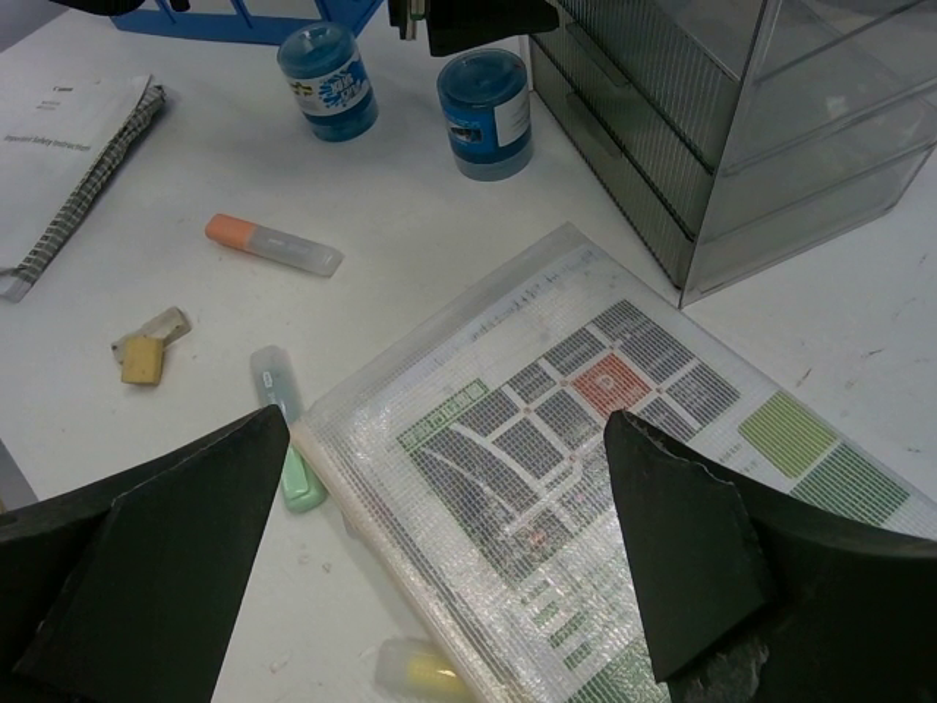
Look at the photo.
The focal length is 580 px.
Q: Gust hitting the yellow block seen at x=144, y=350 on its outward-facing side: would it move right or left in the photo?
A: right
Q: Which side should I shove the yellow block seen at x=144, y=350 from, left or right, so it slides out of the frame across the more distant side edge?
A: left
